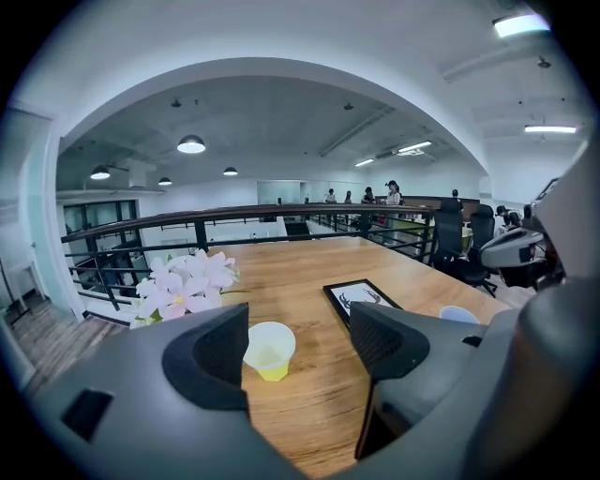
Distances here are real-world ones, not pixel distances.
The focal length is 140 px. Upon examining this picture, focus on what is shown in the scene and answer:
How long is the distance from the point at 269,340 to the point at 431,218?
7.954 ft

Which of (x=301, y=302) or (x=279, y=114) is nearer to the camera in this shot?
(x=301, y=302)

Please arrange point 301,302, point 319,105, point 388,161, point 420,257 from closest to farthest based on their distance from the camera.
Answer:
point 301,302 < point 420,257 < point 319,105 < point 388,161

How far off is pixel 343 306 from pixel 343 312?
0.023m

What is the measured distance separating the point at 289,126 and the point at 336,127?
142.7 centimetres

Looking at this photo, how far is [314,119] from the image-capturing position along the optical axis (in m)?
3.223

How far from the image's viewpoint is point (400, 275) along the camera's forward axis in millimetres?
455

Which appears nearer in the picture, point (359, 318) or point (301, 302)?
point (359, 318)

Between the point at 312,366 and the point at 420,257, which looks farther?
the point at 420,257

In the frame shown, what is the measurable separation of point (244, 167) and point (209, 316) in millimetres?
5849

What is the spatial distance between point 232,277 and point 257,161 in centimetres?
571.0

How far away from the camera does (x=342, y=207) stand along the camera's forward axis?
3.413ft

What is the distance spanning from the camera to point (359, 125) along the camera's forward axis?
10.845ft

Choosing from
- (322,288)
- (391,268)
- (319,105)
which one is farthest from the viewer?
(319,105)

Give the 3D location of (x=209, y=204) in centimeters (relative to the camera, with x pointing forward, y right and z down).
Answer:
(504.2, -362.0, -129.4)

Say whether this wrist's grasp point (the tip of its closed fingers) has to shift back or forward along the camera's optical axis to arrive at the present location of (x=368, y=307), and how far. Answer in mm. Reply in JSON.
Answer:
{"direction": "back", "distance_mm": 36}

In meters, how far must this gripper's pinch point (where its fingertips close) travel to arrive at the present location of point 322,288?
0.312

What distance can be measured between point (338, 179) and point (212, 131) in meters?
4.938

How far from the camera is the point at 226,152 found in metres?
4.277

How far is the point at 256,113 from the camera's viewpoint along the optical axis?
2763mm

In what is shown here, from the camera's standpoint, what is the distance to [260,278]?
45.8 cm

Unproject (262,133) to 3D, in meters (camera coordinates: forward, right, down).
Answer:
(3.720, -1.172, -3.191)

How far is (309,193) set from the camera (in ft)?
18.595

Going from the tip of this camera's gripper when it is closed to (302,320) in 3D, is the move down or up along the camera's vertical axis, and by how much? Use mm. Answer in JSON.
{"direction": "down", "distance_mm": 132}

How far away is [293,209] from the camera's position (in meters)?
0.953

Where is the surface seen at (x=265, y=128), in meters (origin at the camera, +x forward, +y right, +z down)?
(3.505, -1.007, -3.176)

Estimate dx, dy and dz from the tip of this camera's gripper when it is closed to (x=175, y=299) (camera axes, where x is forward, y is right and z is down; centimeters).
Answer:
(1.3, -14.9, 1.8)
